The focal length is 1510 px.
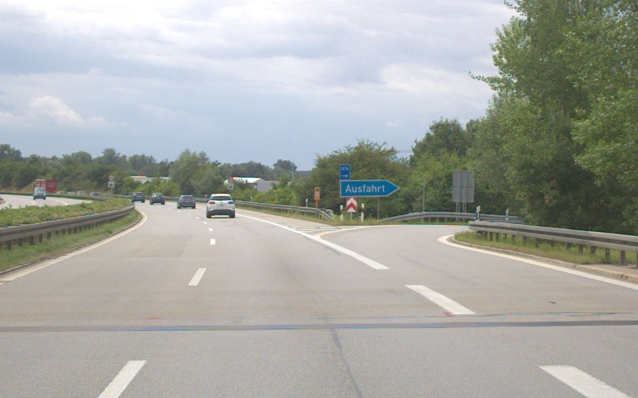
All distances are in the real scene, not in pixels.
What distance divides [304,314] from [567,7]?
33.3m

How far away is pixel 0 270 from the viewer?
2933cm

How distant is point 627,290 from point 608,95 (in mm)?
22959

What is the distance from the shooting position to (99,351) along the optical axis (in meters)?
15.4

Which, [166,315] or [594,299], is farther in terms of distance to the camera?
[594,299]

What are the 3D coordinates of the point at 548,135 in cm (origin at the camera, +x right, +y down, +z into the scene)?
(788, -216, 5185)

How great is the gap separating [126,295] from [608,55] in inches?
1137

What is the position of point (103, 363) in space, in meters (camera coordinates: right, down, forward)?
(-2.06, 1.57, 14.39)

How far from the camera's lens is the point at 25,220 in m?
37.4

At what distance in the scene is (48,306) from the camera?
21.8m

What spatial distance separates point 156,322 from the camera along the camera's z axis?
1897 centimetres

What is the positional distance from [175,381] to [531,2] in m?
36.6

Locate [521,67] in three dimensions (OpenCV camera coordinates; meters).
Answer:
(6.47, -4.19, 48.20)

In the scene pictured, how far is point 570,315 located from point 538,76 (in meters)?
29.6

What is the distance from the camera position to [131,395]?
11.9 meters

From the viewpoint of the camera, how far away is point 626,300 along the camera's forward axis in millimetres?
22452

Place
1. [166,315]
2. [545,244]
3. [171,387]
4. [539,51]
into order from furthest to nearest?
[539,51] → [545,244] → [166,315] → [171,387]

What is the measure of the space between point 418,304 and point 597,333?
4796 millimetres

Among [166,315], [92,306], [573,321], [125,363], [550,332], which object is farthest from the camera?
[92,306]

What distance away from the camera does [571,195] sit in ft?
152

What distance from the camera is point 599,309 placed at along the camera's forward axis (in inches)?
796

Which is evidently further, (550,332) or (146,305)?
(146,305)

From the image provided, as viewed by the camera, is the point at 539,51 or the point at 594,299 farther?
the point at 539,51
